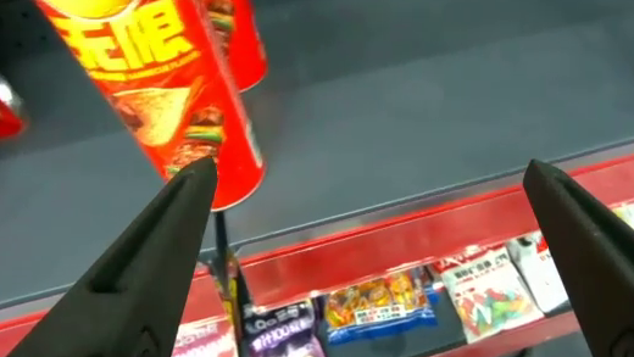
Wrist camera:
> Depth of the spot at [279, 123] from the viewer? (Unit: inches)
12.5in.
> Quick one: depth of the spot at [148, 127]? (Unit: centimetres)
21.7cm.
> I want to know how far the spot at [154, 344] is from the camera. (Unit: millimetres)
86mm.
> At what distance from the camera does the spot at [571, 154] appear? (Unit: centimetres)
26.0cm.
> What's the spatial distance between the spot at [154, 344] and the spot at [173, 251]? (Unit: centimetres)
2.1cm.
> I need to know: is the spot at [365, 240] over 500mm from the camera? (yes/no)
No.
